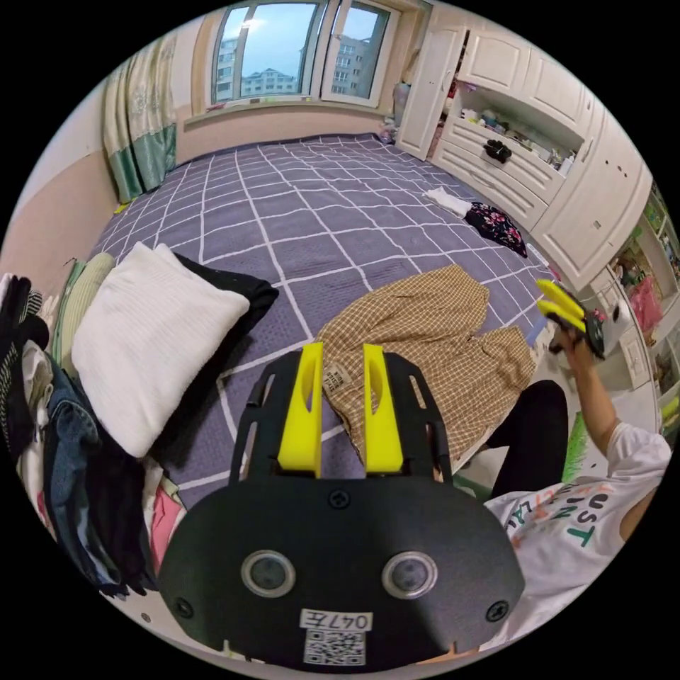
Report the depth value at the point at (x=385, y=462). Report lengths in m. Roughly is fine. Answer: 0.06m
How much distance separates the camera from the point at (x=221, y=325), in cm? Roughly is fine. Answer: 23cm
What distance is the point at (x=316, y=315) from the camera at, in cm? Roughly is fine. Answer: 37cm
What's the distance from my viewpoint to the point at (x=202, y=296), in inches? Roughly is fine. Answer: 9in
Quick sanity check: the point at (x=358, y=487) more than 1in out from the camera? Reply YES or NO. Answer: YES
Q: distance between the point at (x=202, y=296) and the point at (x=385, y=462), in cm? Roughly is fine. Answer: 27cm
